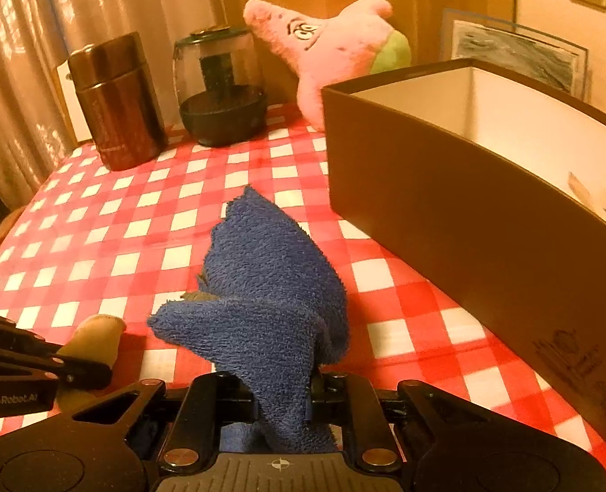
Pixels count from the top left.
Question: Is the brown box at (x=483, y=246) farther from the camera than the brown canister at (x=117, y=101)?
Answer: Nope

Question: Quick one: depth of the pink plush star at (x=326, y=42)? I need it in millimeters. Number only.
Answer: 378

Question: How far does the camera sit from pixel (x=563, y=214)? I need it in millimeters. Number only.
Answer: 125

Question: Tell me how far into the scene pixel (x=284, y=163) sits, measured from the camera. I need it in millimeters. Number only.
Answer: 388

